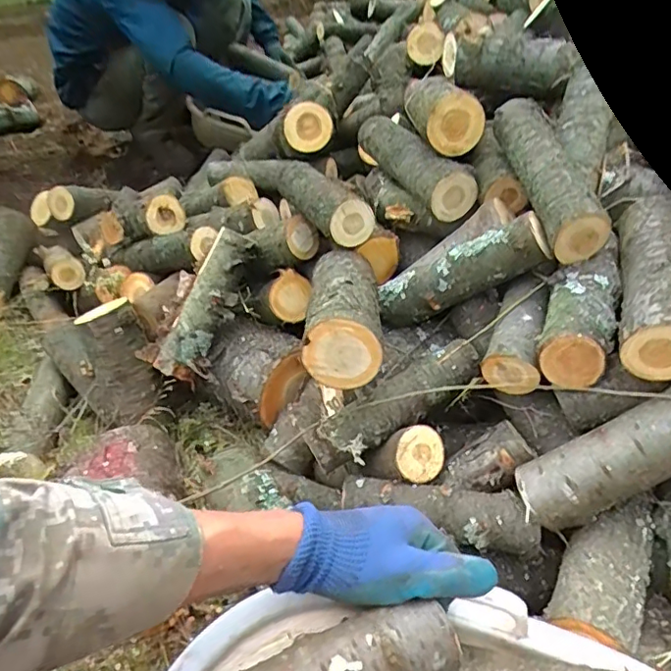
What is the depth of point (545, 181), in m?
0.597
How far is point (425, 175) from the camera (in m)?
0.743
